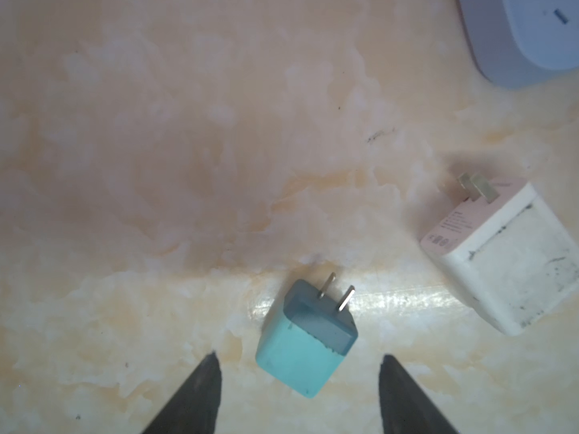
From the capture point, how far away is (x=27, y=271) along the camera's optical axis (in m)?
0.17

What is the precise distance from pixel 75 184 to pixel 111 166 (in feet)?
0.08

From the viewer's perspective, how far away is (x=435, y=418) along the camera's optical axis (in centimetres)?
6.4

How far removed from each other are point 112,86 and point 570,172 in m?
0.27

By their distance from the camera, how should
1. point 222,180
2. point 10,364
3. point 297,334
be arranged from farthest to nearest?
point 10,364
point 222,180
point 297,334

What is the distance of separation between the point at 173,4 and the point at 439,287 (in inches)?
8.44

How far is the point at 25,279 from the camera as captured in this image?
171 millimetres

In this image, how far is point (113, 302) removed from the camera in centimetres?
17.1

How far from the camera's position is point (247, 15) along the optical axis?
14.7cm

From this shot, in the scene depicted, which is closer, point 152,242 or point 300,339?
point 300,339

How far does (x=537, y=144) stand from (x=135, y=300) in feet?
0.83

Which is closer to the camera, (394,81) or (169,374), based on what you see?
(394,81)

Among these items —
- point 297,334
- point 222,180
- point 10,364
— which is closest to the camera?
point 297,334

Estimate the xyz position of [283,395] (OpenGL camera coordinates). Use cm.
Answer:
(-0.4, -10.9, -17.5)

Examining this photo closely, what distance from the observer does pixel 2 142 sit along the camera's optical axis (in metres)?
0.16

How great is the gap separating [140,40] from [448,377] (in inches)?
10.36

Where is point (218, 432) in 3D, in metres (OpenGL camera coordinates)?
(-0.047, -0.134, -0.180)

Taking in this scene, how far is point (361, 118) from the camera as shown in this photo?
0.495 ft

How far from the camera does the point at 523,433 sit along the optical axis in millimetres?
172

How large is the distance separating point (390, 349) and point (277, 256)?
0.09 m

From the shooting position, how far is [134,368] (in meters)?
0.18

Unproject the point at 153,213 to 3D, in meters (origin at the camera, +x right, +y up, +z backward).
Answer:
(-0.080, 0.002, -0.163)
